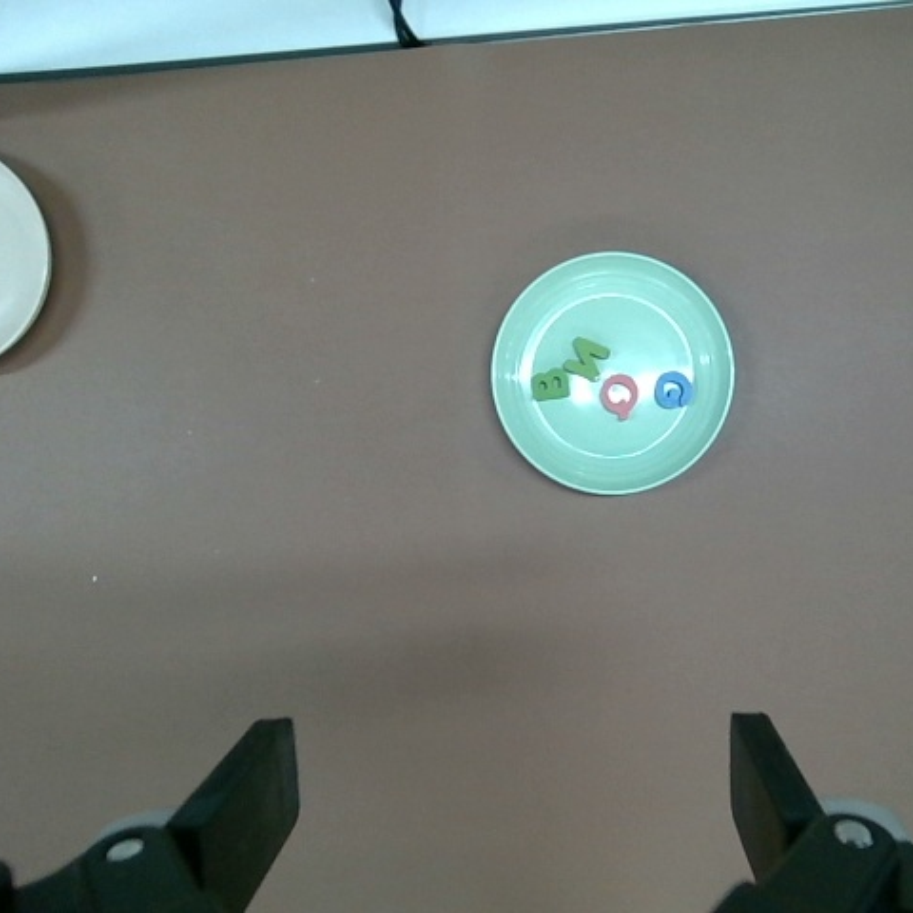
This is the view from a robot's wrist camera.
Q: Does the width of the green plate at (622, 322) exceed 10 centimeters? Write 1 for yes and 0 for no.
A: 1
Q: Picture the camera frozen in place: which way must the green plate at (622, 322) move to reach the horizontal centre of the image?
A: Left.
